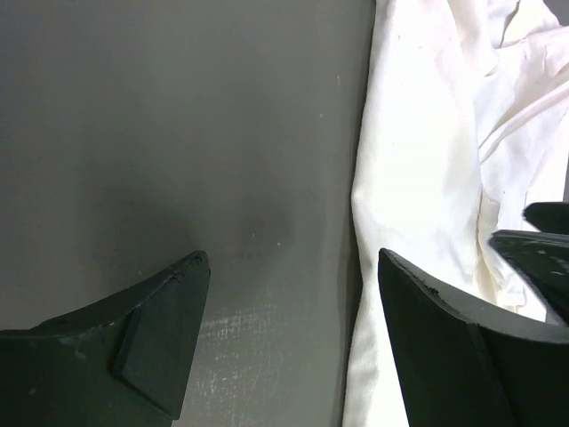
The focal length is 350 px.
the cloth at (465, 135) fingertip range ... 142 millimeters
